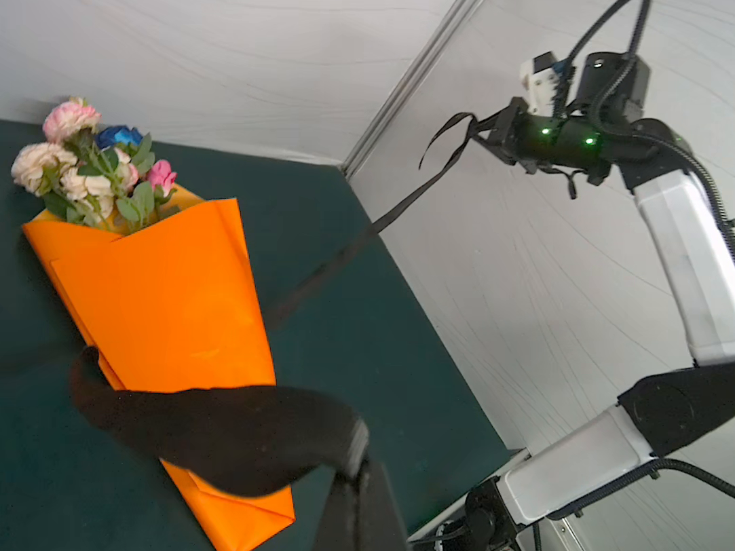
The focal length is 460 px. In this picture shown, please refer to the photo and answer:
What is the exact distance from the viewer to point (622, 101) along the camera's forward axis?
1.673 feet

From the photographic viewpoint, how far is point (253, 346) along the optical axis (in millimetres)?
619

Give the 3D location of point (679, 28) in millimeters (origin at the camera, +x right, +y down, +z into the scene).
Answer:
(471, -352, 678)

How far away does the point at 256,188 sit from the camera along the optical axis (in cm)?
88.2

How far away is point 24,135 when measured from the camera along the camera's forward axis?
2.115 feet

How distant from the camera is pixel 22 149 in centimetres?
63.2

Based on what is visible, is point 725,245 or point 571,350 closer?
point 725,245

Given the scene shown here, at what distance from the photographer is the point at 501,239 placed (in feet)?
2.951

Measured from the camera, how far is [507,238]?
891 millimetres

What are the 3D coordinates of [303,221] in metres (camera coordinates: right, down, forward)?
(-0.130, -0.105, 0.910)

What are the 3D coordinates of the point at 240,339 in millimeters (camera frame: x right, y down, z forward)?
(-170, 77, 615)

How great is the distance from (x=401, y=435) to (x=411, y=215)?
1.566ft

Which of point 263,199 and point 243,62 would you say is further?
point 263,199

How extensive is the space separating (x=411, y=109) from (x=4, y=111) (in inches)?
29.93

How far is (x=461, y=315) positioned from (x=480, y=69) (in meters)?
0.475

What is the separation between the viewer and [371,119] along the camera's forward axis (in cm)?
108.1

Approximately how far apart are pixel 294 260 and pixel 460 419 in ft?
1.311

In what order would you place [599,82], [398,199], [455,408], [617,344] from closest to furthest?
1. [599,82]
2. [617,344]
3. [455,408]
4. [398,199]

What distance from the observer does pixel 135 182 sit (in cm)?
66.4

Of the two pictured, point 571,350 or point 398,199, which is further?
point 398,199

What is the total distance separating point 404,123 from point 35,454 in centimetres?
87.8

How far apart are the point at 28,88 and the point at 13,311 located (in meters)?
0.320

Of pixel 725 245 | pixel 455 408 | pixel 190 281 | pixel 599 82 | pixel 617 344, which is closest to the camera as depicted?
pixel 725 245
